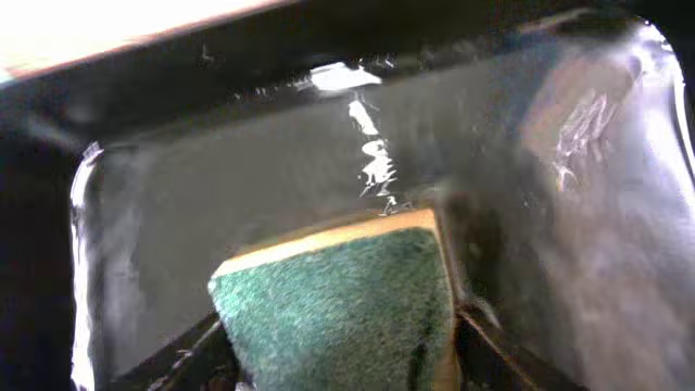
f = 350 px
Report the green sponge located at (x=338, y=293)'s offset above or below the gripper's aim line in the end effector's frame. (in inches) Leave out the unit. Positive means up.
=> +0.7
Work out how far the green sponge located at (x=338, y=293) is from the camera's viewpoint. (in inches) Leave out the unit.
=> 3.1
